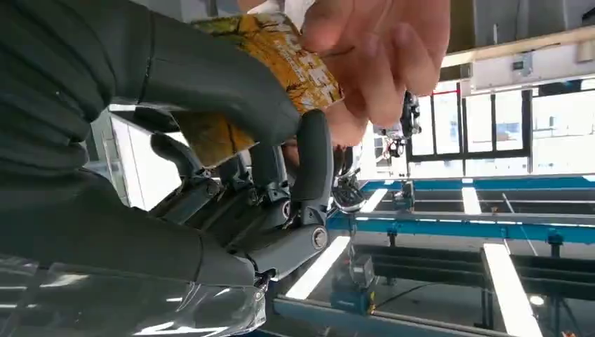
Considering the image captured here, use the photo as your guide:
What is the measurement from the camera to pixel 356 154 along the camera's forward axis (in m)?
2.000

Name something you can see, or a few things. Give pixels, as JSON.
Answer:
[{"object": "card", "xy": [277, 67]}]

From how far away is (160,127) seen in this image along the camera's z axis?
129.6 cm
